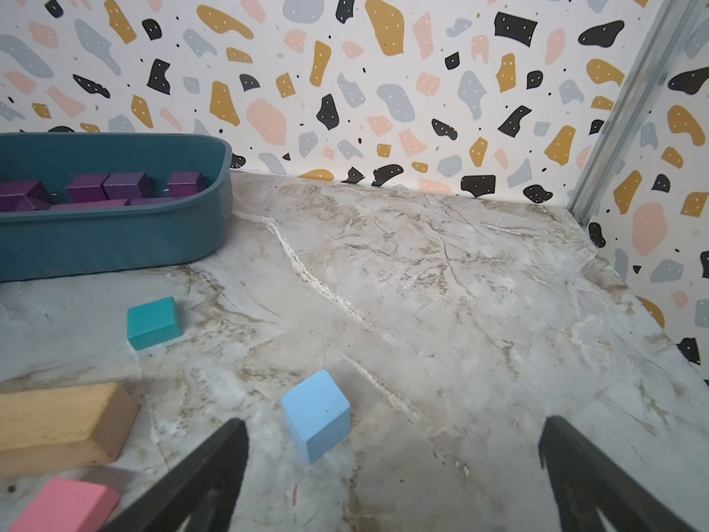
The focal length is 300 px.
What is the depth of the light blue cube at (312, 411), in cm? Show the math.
Physical size ≈ 4.0 cm
Edge pixels: (294, 386), (336, 444)
Apparent size = sqrt((336 - 294)^2 + (444 - 386)^2) = 72 px
Depth = focal length * physical size / apparent size = 300 * 4.0 / 72 = 16.7 cm
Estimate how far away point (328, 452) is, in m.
0.179
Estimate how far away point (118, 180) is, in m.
0.326
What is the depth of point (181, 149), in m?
0.361
